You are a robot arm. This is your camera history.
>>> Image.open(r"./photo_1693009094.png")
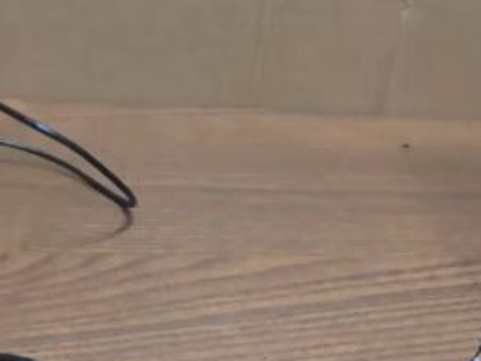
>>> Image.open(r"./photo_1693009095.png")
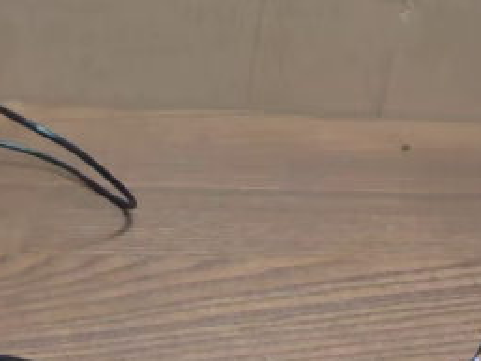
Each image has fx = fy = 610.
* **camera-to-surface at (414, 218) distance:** 49.7cm
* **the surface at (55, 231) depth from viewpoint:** 40.9cm
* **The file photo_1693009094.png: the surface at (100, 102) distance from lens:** 60.4cm
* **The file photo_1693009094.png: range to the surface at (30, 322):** 33.0cm
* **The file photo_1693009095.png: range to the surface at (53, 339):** 32.3cm
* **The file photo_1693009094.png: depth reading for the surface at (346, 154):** 57.7cm
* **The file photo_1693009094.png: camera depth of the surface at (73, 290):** 35.8cm
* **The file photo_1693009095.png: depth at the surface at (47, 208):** 43.1cm
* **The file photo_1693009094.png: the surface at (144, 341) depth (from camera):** 33.2cm
